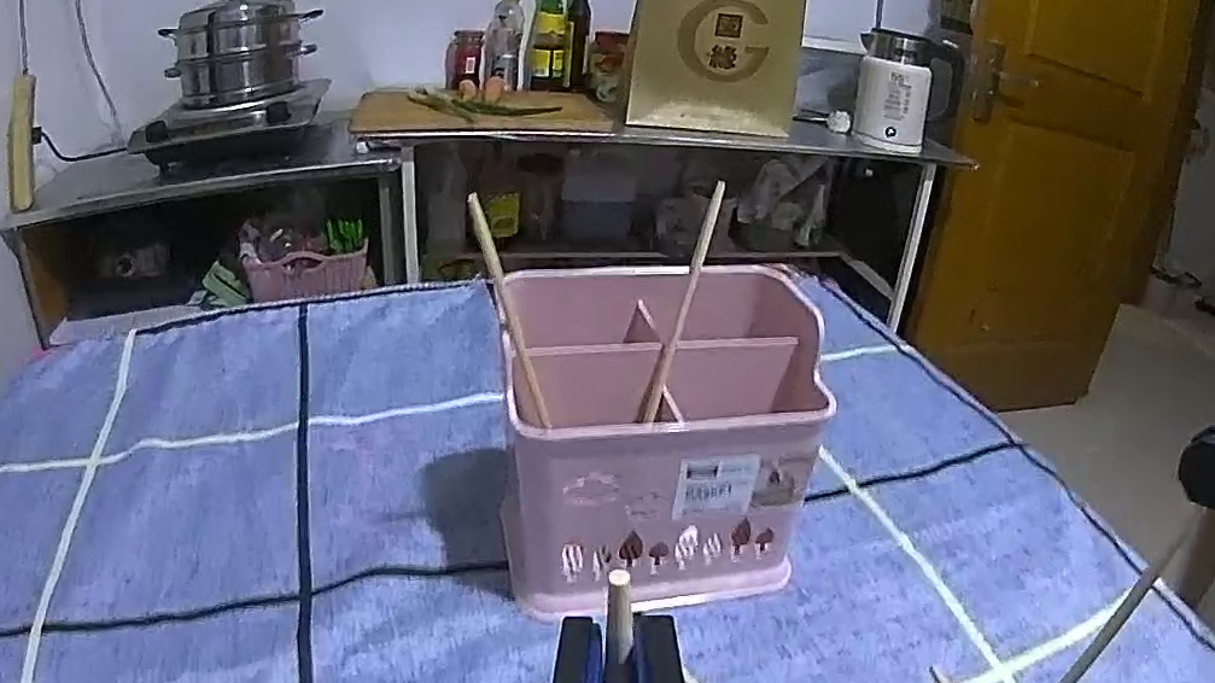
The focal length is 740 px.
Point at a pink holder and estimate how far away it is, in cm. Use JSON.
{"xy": [694, 497], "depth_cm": 33.9}
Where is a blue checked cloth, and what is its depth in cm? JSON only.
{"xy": [218, 590], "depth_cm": 34.4}
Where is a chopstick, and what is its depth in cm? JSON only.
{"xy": [526, 389], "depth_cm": 32.9}
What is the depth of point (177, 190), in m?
0.993
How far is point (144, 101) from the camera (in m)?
1.257
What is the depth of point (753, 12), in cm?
108.1
